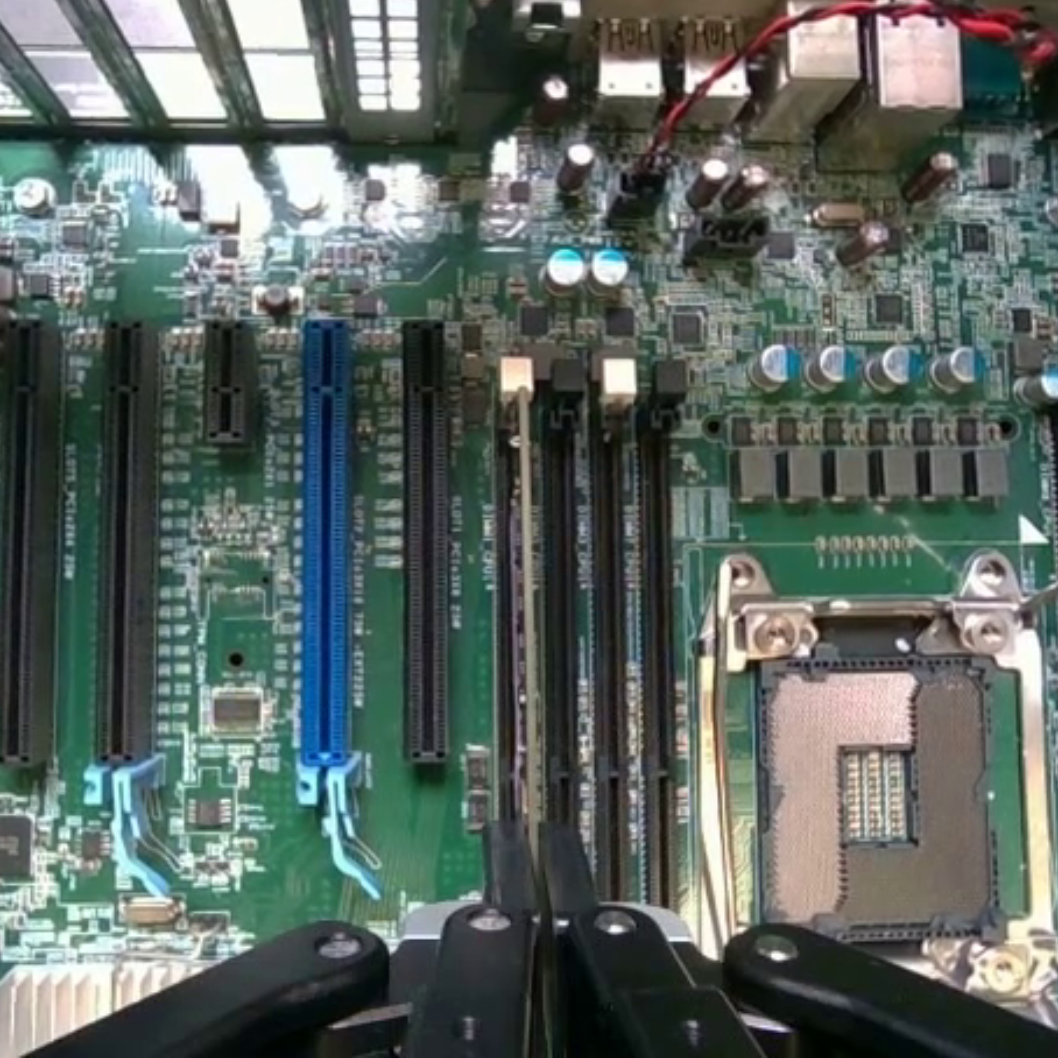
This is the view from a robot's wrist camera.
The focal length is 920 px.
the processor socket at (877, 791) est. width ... 1.9 inches
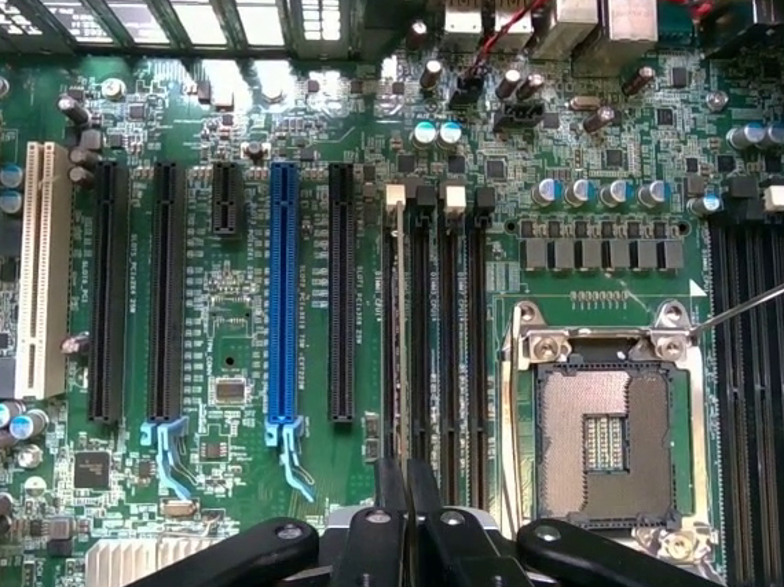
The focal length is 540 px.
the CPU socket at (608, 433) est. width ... 1.9 inches
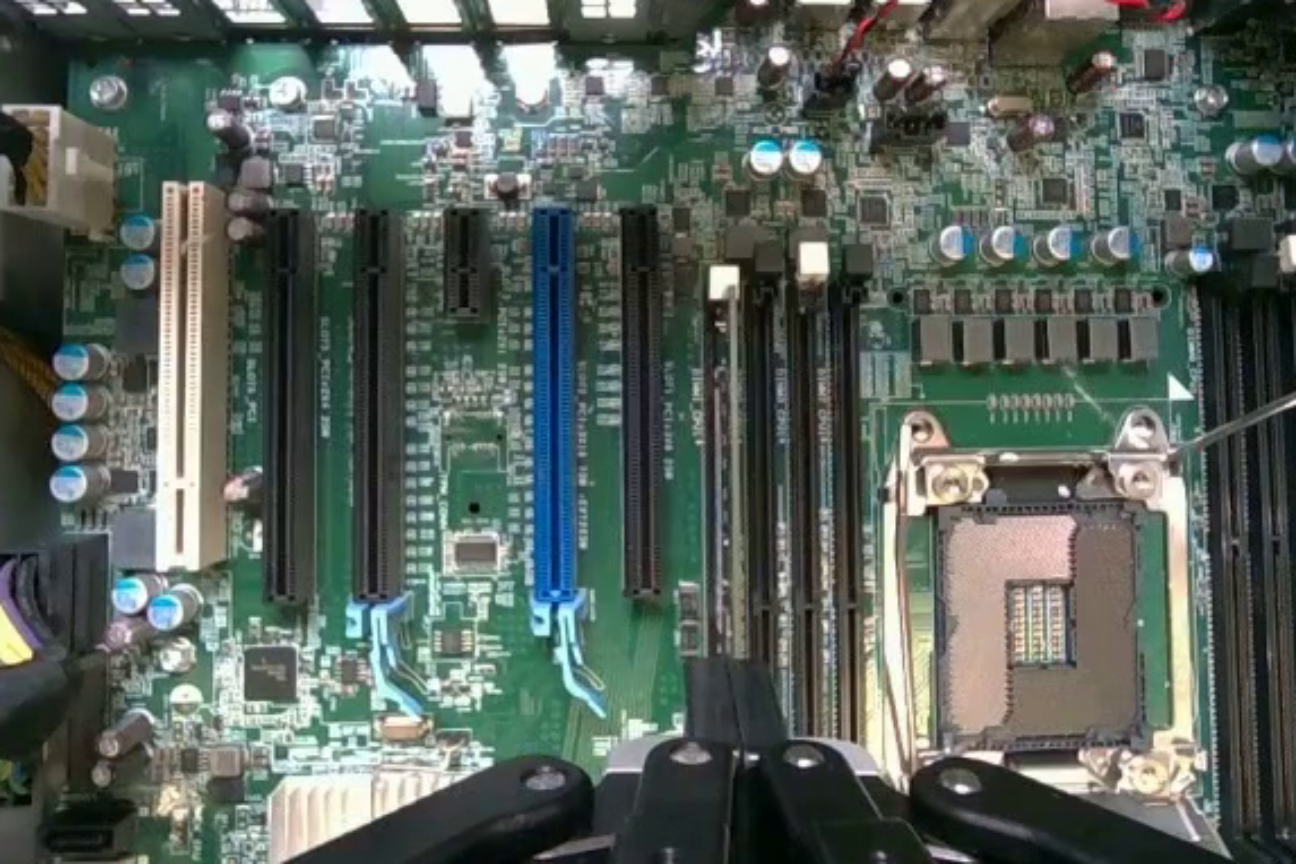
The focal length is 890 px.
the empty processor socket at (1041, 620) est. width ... 1.9 inches
